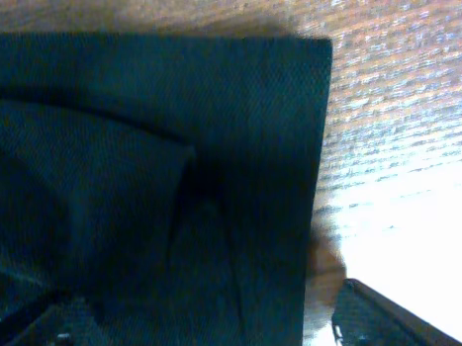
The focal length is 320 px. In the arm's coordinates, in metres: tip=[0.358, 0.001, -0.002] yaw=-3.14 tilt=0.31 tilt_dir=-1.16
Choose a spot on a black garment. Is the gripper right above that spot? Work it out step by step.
Black garment: at (109, 163)
Spot straight below the gripper: (213, 288)
Error right in the image ~ -0.029 m
Error up in the image ~ 0.039 m
Image right, in the arm's axes = (cos(yaw), sin(yaw)) = (cos(-3.14), sin(-3.14)) = (-1.000, -0.002)
Image up, in the arm's axes = (-sin(yaw), cos(yaw)) = (0.002, -1.000)
Move = error right * image right + error up * image up = -0.029 * (-1.000, -0.002) + 0.039 * (0.002, -1.000) = (0.029, -0.039) m
New position = tip + move = (0.358, 0.001) + (0.029, -0.039) = (0.387, -0.038) m
Length of the move = sqrt(0.029**2 + (-0.039)**2) = 0.049 m
Lined up (within 0.02 m)? 0.049 >= 0.02, so no
